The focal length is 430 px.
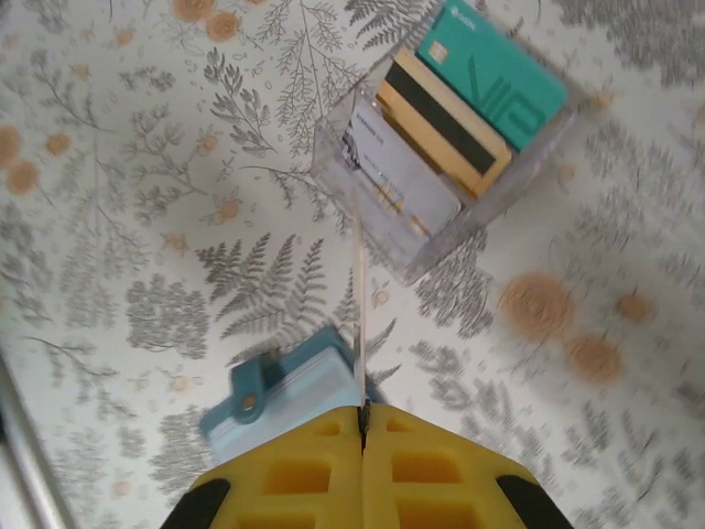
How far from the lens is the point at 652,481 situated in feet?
0.732

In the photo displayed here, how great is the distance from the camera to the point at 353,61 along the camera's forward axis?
1.037ft

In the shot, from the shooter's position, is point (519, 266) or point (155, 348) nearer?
point (519, 266)

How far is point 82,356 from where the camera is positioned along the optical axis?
0.971 feet

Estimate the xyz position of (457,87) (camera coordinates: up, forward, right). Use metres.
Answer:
(0.100, 0.243, 0.058)

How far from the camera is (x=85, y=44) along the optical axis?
366 mm

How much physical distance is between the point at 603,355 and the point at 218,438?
0.230 metres

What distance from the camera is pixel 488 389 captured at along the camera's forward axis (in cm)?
24.7

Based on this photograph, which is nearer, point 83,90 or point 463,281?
point 463,281

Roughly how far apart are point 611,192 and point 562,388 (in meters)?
0.123

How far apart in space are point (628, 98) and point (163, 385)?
0.355 metres

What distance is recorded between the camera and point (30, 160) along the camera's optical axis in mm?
346

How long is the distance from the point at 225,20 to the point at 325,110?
12.7 cm

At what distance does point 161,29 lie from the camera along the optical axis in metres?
0.356

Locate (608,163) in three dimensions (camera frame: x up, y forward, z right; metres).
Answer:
(0.063, 0.266, 0.158)

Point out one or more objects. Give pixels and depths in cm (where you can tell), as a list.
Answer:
- pale card (402, 182): 24.4 cm
- orange card (360, 308)
- striped card (440, 116): 23.6 cm
- small clear tray (484, 220)
- card holder (280, 398): 25.6 cm
- teal card (490, 73): 22.9 cm

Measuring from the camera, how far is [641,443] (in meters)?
0.228
